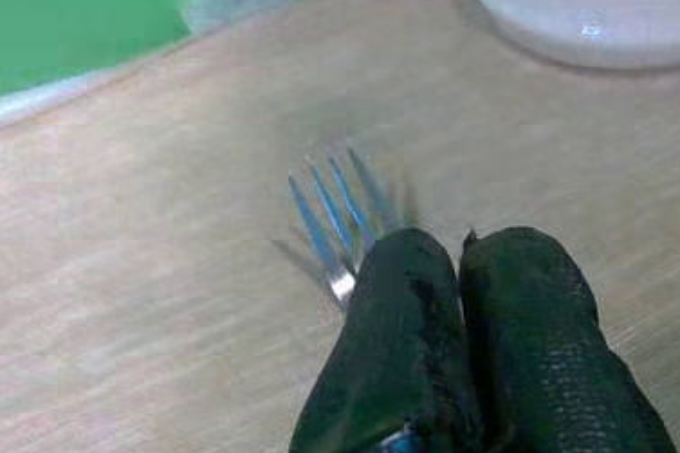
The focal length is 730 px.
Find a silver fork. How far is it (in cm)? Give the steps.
Pixel: (358, 219)
Edges: (311, 243), (390, 207)
Span in pixels = sqrt((390 - 311)^2 + (243 - 207)^2) = 87 px
True span ≈ 2.7 cm
Depth = focal length * true span / span in pixels = 730 * 2.7 / 87 = 22.7 cm
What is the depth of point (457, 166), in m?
0.235
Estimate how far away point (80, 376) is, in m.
0.200
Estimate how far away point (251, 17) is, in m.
0.304
